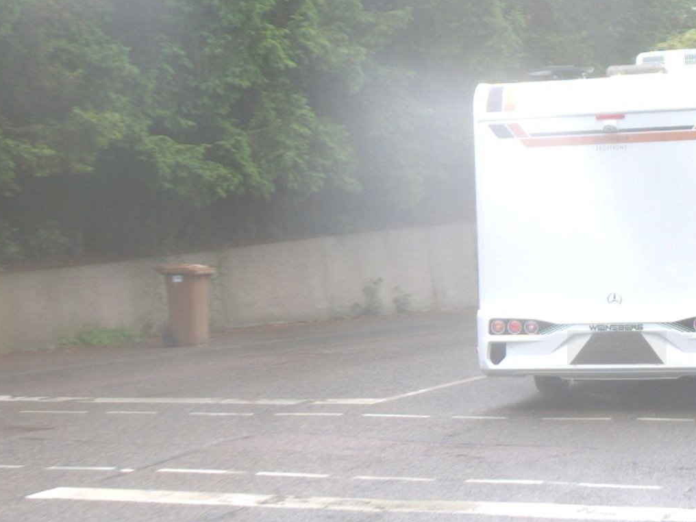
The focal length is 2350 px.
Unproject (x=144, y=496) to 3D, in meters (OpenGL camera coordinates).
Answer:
(-1.15, -1.32, -13.19)

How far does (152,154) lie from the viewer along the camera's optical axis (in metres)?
27.0

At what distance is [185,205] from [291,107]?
1.90 meters

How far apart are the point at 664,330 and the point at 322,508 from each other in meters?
5.72

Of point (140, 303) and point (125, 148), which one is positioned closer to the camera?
point (125, 148)

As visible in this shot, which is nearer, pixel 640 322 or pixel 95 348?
pixel 640 322

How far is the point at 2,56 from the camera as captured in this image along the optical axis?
26.0 metres

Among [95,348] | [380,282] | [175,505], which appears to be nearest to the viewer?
[175,505]

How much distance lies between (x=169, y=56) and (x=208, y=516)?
16.5 m

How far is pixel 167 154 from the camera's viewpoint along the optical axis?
2664 cm

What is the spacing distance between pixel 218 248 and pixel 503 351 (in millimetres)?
13050

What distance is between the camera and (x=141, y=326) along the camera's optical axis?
28260 mm

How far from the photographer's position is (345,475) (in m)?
14.6

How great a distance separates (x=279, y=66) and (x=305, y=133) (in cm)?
159

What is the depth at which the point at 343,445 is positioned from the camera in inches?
634

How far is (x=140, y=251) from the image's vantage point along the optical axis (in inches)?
1156

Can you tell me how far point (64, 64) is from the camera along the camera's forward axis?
2562cm

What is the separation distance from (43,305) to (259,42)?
173 inches

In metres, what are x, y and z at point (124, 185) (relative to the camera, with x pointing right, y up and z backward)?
(-2.70, 0.91, -28.26)

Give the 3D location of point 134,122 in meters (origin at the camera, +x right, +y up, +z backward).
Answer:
(-2.34, 1.51, -25.67)

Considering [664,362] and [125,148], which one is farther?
[125,148]

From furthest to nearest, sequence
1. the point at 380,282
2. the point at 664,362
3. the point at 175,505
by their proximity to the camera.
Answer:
the point at 380,282, the point at 664,362, the point at 175,505

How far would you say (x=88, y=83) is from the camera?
25780 mm
